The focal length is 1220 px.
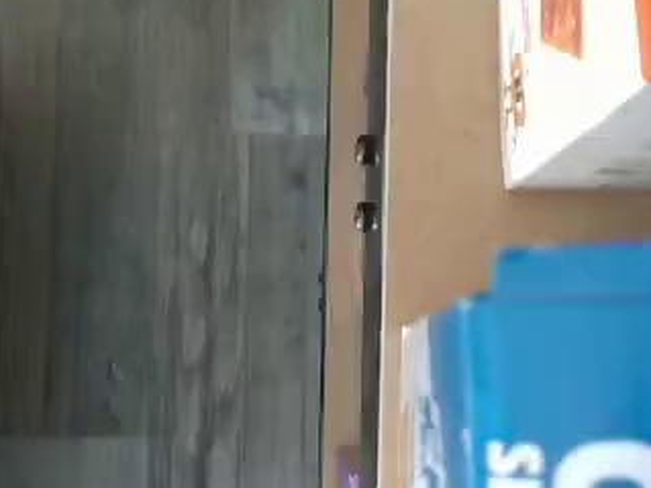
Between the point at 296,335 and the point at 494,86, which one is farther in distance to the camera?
the point at 296,335

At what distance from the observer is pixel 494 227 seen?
313 millimetres

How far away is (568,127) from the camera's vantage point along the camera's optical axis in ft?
0.784

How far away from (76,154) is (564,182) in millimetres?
793

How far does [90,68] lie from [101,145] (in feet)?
0.217

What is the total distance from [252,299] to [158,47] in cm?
22.6

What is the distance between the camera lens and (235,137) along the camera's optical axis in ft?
3.451

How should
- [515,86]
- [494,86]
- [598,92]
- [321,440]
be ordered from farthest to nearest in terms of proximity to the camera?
[321,440] → [494,86] → [515,86] → [598,92]

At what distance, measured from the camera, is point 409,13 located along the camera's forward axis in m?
0.318

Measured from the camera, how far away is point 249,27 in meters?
1.062

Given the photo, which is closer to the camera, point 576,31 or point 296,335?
point 576,31

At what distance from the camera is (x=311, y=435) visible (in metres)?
1.029

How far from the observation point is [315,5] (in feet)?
3.498

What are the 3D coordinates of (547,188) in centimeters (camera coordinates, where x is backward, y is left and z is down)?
(-31.0, -5.7, -1.4)

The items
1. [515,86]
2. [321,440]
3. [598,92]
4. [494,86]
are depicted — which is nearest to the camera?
[598,92]

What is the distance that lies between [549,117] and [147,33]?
842 millimetres

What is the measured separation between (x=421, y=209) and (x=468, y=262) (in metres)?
0.018

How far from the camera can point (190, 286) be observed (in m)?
1.038

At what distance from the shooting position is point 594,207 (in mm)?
314

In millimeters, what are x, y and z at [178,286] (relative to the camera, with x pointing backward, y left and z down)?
(-1038, 120, 35)

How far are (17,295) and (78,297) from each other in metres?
0.047

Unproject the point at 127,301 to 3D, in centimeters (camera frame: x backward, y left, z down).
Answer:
(-103.5, 16.1, 4.6)

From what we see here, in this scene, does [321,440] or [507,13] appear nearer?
[507,13]
